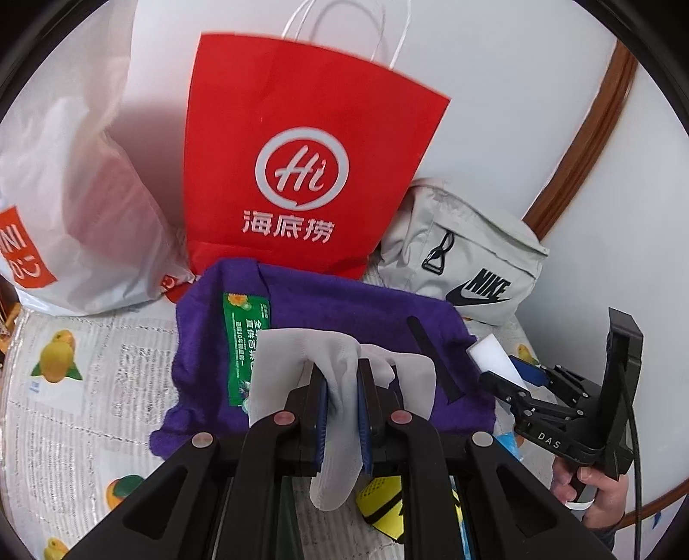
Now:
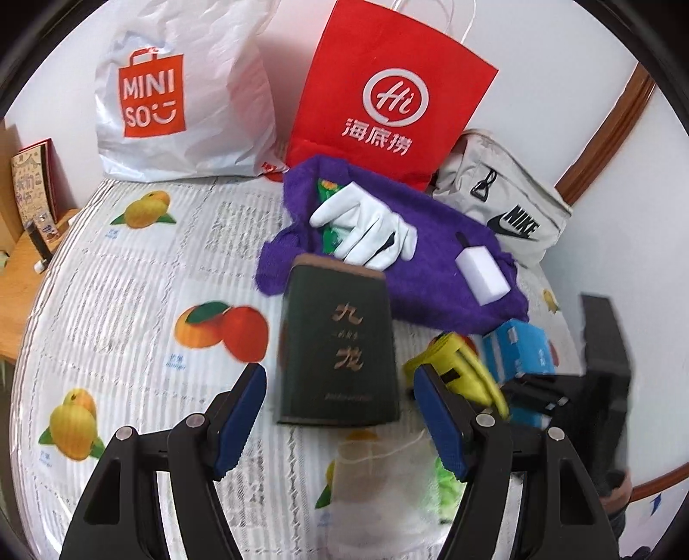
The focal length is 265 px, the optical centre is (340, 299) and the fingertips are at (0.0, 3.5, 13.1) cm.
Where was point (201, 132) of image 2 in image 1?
[72, 278]
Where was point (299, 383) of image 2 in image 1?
out of view
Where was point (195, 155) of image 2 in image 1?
[79, 299]
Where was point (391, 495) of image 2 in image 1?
out of view
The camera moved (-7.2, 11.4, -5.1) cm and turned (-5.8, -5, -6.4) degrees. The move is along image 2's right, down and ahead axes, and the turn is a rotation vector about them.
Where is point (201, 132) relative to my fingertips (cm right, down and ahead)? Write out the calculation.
Match in image 1: (72, 278)
Lens distortion: too large to triangulate
Depth: about 20.4 cm
Right of the camera: about -14.2 cm
Down from the camera: about -17.2 cm
From the fingertips = (right, down, depth) - fingertips = (-14.2, -17.2, 20.4) - (0.0, 3.5, 13.1) = (-14.2, -20.7, 7.3) cm
Between the fingers? no
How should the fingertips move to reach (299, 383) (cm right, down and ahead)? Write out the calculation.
Match in image 1: out of view, so can't triangulate
Depth: about 14.7 cm
Right of the camera: about -2.3 cm
Down from the camera: about 4.9 cm
From the fingertips = (right, down, depth) - fingertips = (-2.3, 4.9, 14.7) - (0.0, 3.5, 13.1) = (-2.3, 1.4, 1.6) cm
Between the fingers? maybe
